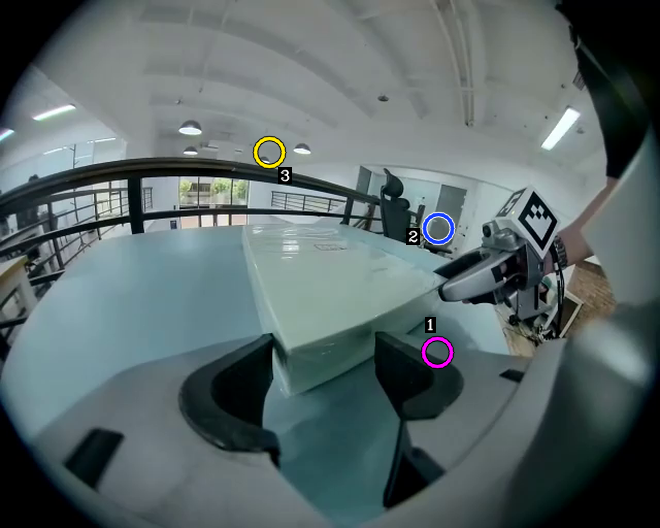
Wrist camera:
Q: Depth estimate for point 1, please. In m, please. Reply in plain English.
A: The camera sees point 1 at a depth of 0.06 m.
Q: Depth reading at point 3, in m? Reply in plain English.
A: Point 3 lies at roughly 5.66 m from the camera.
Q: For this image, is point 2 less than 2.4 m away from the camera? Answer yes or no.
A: No
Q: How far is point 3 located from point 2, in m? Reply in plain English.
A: Going straight from point 3 to point 2 covers 7.37 m.
